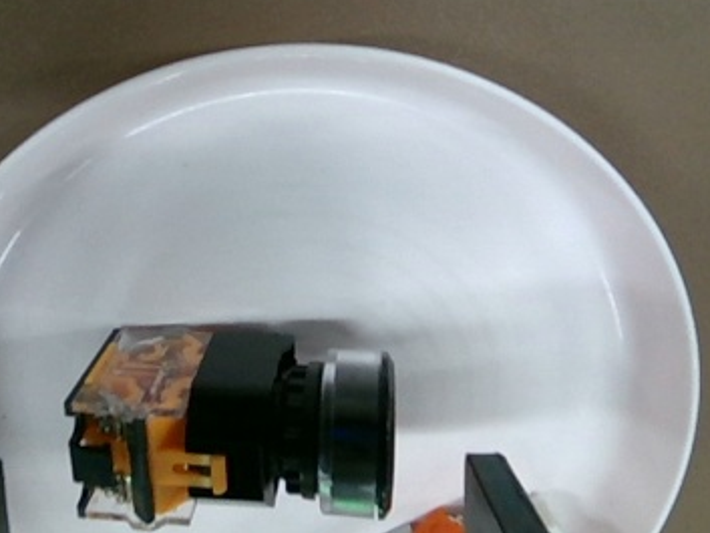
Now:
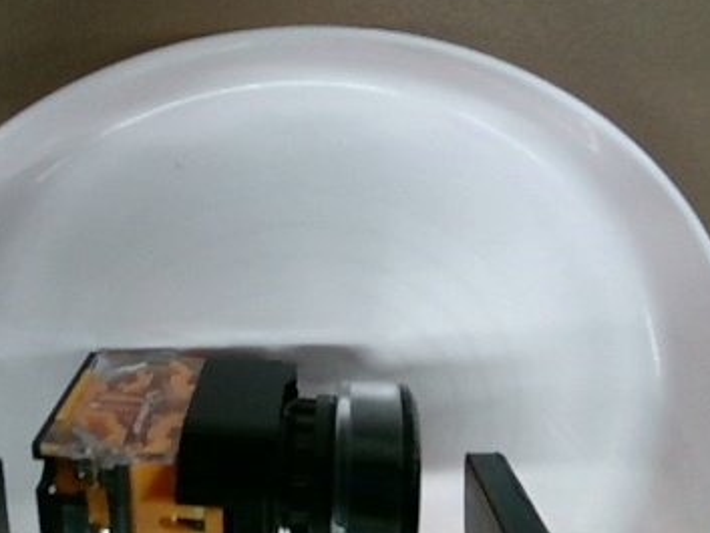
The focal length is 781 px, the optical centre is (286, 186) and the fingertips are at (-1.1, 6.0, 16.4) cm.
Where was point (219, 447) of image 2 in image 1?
[222, 405]
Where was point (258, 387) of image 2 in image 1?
[258, 355]
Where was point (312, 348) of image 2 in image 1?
[308, 323]
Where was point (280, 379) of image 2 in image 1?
[278, 348]
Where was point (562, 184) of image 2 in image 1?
[526, 175]
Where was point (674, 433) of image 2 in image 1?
[636, 396]
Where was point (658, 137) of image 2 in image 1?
[613, 130]
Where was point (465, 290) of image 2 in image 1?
[444, 271]
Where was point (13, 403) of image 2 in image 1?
[50, 371]
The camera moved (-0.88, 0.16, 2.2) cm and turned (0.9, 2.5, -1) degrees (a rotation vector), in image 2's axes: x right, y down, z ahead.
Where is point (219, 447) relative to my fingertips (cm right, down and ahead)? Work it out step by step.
Same point in image 1: (222, 405)
Lens distortion: small
With the camera's turn undone = (222, 405) rotated by (-0.9, -2.5, 1) degrees = (183, 418)
Shift in x = 183 - 219 = -36 px
Pixels from centre = 183 - 286 = -103 px
Depth = (focal length · move right - pixels from centre · move ahead) / shift = (781 · (-0.88) - (-103) · 2.2) / (-36) = (-687.28 - (-226.6)) / (-36) = -460.68 / (-36) = 12.8 cm
Right of the camera = (x - centre x) · depth / focal length = (219 - 286) · 12.8 / 781 = -1.1 cm
Down from the camera = (y - centre y) · depth / focal length = (447 - 186) · 12.8 / 781 = 4.3 cm
Offset = (right, down, depth) - fingertips = (-1.1, 4.3, 12.8) - (-1.1, 6.0, 16.4) = (0.0, -1.7, -3.6) cm
Is that point where the fingertips would close? no
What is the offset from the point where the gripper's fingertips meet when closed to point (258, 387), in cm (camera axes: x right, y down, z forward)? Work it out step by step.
Same point in image 1: (258, 355)
Lens distortion: small
With the camera's turn undone = (258, 355) rotated by (-0.9, -2.5, 1) degrees = (221, 368)
Shift in x = 221 - 258 = -37 px
Pixels from centre = 221 - 286 = -65 px
Depth = (focal length · move right - pixels from centre · move ahead) / shift = (781 · (-0.88) - (-65) · 2.2) / (-37) = (-687.28 - (-143)) / (-37) = -544.28 / (-37) = 14.7 cm
Right of the camera = (x - centre x) · depth / focal length = (258 - 286) · 14.7 / 781 = -0.5 cm
Down from the camera = (y - centre y) · depth / focal length = (387 - 186) · 14.7 / 781 = 3.8 cm
Offset = (right, down, depth) - fingertips = (-0.5, 3.8, 14.7) - (-1.1, 6.0, 16.4) = (0.6, -2.2, -1.7) cm
Is that point where the fingertips would close? no
